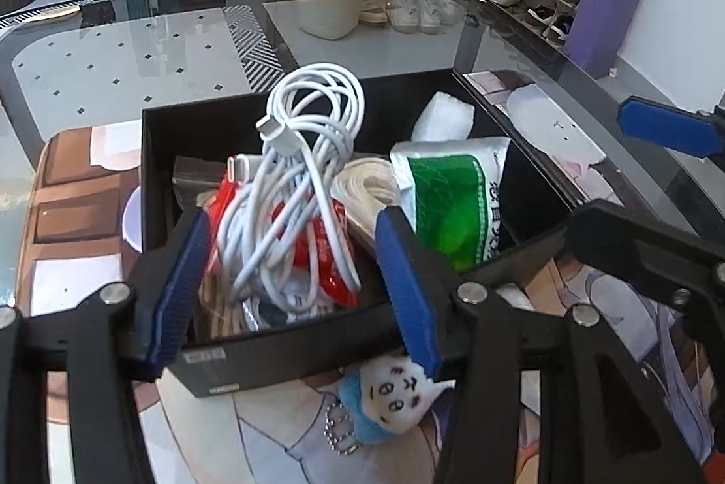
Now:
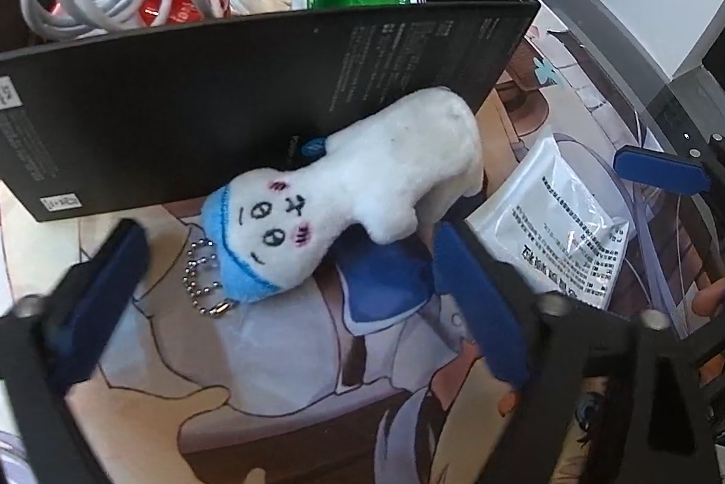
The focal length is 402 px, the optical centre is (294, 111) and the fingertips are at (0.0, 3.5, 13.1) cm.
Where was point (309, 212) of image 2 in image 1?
[419, 387]
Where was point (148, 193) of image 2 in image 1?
[292, 374]
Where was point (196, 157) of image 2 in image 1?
[328, 350]
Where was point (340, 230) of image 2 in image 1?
[438, 394]
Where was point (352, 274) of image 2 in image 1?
[441, 413]
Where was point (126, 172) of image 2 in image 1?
[280, 368]
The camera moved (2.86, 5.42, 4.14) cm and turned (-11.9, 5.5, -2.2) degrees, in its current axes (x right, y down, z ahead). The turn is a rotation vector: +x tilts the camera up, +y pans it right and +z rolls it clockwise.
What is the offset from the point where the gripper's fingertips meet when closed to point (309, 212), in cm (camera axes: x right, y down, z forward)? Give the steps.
Same point in image 1: (419, 387)
Lens distortion: too large to triangulate
Depth by eye ≈ 10.7 cm
Right of the camera = (x - centre x) * depth / focal length = (309 - 294) * 10.7 / 402 = 0.4 cm
Down from the camera = (y - centre y) * depth / focal length = (212 - 111) * 10.7 / 402 = 2.7 cm
From the fingertips = (right, down, depth) - fingertips = (0.4, 2.7, 10.7) - (0.0, 3.5, 13.1) = (0.4, -0.8, -2.4) cm
Between the fingers? maybe
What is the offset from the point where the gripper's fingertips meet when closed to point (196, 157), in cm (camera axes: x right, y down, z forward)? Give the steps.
Same point in image 1: (328, 350)
Lens distortion: too large to triangulate
Depth by eye ≈ 11.6 cm
Right of the camera = (x - centre x) * depth / focal length = (196 - 294) * 11.6 / 402 = -2.8 cm
Down from the camera = (y - centre y) * depth / focal length = (157 - 111) * 11.6 / 402 = 1.3 cm
From the fingertips = (right, down, depth) - fingertips = (-2.8, 1.3, 11.6) - (0.0, 3.5, 13.1) = (-2.8, -2.2, -1.5) cm
Between the fingers? no
